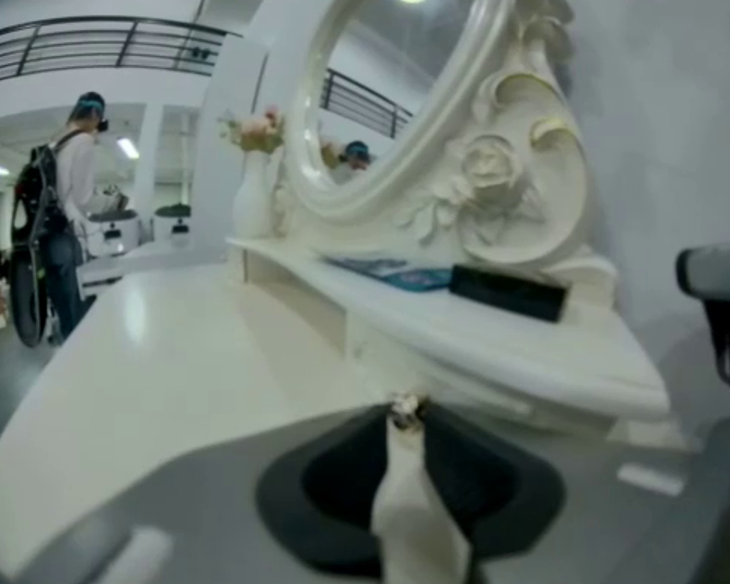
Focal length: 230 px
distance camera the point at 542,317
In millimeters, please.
The camera is 87 mm from the point at 542,317.
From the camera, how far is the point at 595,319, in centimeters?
Estimated at 9.5 cm.
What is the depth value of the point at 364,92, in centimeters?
Roughly 300.0 cm.
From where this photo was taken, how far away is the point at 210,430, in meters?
About 0.121 m from the camera.
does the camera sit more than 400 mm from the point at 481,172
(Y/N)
N
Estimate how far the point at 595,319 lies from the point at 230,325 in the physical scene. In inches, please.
About 14.1 in apart.
